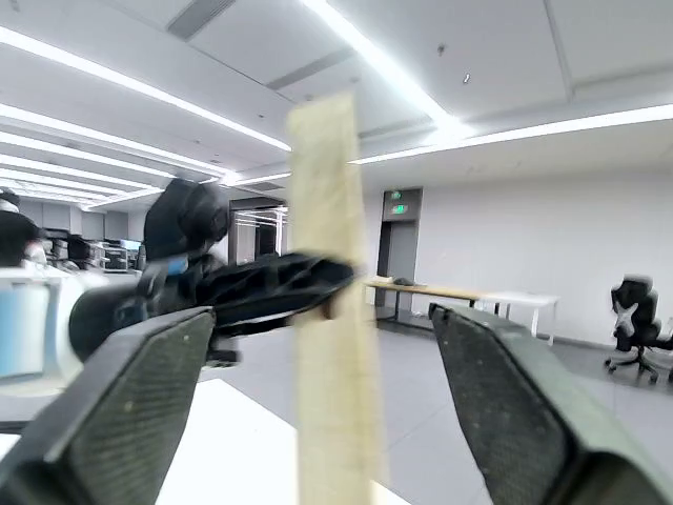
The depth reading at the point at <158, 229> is 190 millimetres.
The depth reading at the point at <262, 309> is 154 millimetres.
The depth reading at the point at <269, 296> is 154 millimetres.
